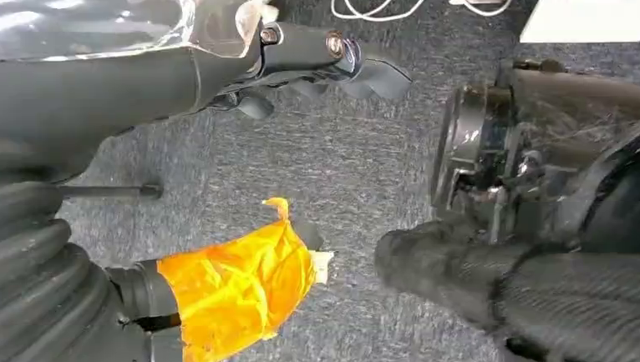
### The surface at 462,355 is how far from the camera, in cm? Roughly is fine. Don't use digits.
Seventy-six centimetres

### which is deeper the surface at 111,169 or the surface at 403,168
The surface at 111,169

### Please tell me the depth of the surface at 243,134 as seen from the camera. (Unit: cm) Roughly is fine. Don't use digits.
Ninety-three centimetres

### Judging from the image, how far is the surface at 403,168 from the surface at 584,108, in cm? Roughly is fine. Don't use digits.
Fifty-nine centimetres

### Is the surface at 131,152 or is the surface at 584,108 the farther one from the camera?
The surface at 131,152

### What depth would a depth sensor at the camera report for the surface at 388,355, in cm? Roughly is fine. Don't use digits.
Eighty centimetres

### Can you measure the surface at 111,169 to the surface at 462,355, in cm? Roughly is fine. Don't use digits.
One hundred four centimetres

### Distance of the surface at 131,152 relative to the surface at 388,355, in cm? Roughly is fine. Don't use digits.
Eighty-seven centimetres

